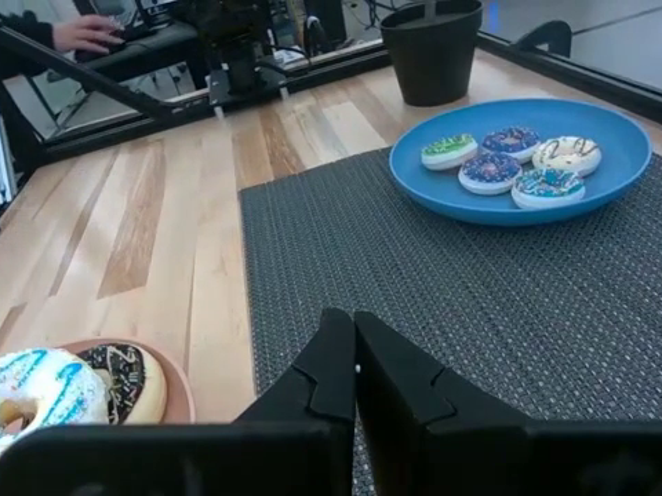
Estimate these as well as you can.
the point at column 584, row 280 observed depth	30 cm
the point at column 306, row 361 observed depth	8 cm
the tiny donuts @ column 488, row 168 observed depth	39 cm
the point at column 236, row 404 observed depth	27 cm
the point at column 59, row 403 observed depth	21 cm
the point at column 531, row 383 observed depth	25 cm
